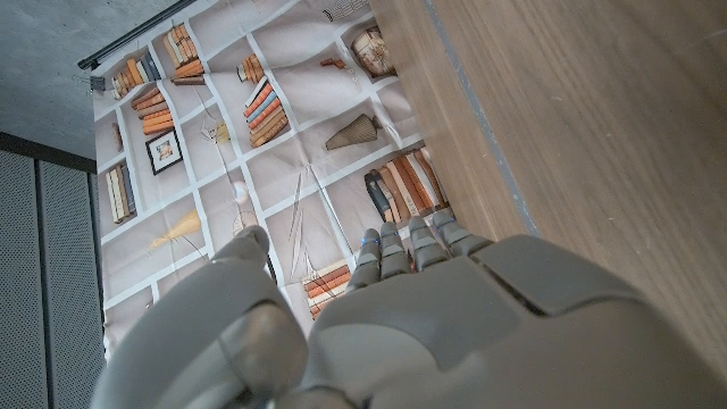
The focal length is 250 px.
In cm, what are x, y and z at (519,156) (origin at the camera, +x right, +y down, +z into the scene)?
(15.4, -4.8, 24.1)

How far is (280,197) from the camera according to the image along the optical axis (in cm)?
58.8

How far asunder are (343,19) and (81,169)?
57.21 inches

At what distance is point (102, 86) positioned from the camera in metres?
0.798

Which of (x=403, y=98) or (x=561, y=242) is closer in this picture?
(x=561, y=242)

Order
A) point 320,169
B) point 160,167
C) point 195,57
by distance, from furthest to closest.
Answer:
point 195,57 → point 160,167 → point 320,169

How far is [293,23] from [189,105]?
0.360m

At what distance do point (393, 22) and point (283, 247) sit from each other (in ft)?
1.563

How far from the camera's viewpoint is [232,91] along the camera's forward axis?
68.2 centimetres

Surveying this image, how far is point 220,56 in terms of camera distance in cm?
73.6

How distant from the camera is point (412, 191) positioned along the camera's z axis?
1.743 feet

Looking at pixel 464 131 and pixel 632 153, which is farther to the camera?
pixel 464 131

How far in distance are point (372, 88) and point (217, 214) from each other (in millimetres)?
466

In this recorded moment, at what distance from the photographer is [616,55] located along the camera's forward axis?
13.2 centimetres

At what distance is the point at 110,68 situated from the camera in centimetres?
81.1

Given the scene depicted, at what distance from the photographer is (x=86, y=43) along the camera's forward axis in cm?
88.9

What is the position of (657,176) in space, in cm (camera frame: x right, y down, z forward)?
(15.6, -1.7, 13.2)

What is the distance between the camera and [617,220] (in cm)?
16.3

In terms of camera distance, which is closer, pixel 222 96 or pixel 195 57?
pixel 222 96

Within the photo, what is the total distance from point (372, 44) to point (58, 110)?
4.405 ft

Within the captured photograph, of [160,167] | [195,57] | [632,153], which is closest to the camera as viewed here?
[632,153]

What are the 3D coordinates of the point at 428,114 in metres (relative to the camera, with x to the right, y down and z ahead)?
(0.132, -0.166, 0.469)

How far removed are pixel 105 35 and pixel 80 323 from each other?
3.353 feet
